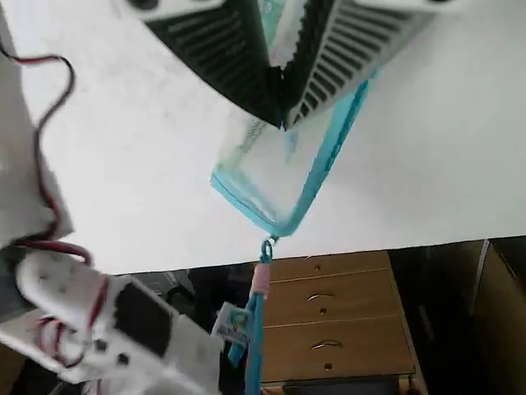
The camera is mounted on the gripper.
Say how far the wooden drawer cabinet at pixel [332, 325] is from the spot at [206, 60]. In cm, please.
109.6

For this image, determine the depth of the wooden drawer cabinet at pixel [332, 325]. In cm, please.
108.9

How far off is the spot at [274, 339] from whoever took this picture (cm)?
111.4

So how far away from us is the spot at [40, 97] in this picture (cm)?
39.2

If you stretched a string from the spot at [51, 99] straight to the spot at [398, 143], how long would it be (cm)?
37.4

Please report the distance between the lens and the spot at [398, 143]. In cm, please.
40.7

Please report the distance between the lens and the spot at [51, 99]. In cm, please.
39.3

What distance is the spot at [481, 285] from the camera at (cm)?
114.8

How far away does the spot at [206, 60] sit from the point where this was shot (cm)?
9.8

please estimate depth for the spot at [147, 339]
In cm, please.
17.2

